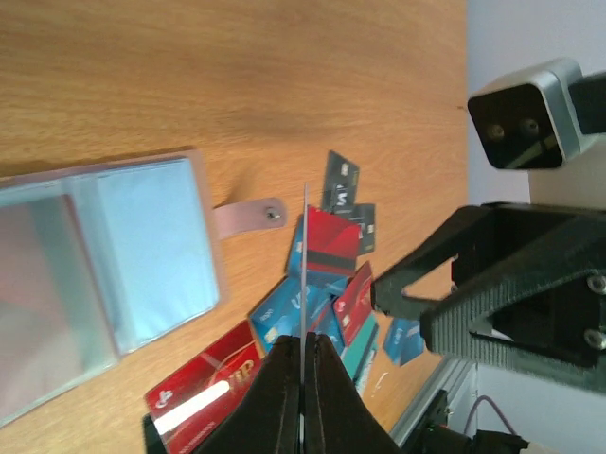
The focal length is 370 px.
Tell me if point 348,169 is farther away than point 247,61.
yes

how far away is point 408,108 from the camera in this shot
Answer in cm. Say it as you would aloud.
forty-seven centimetres

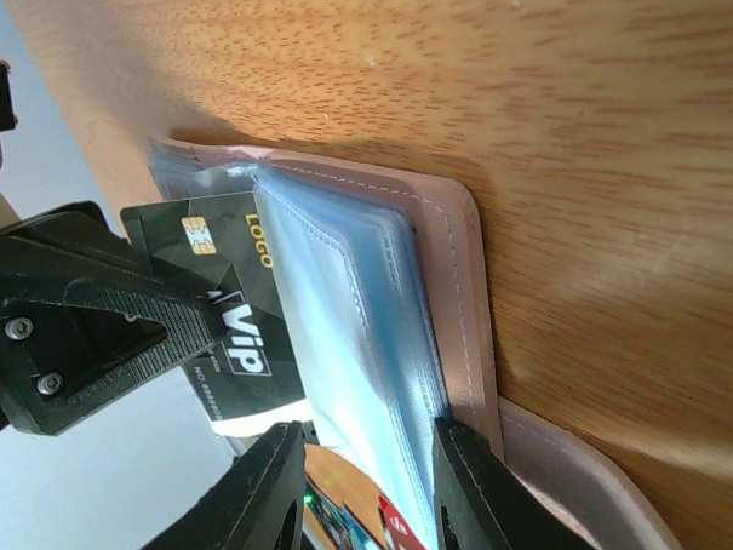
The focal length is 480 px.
Tell me if point 227,393 is farther away than point 76,528.
no

how far away is point 446,170 from the camera in this shot
Answer in cm. Say it as you would aloud.
seven centimetres

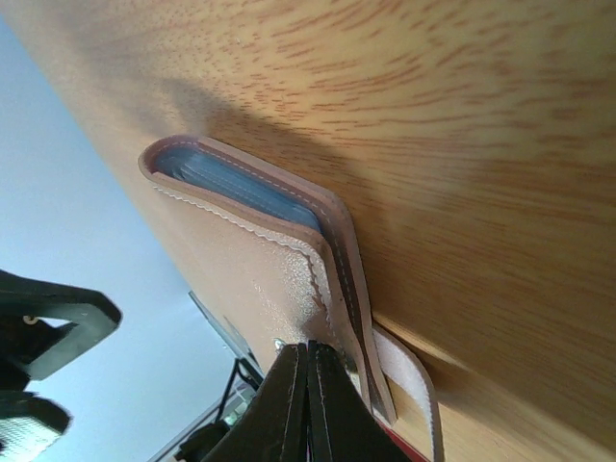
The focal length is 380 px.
Tell me if point 305,357 is farther away than point 157,68.
no

how far away is point 228,103 from the camera in this shot
Answer in cm. Say it as you would aloud.
nine centimetres

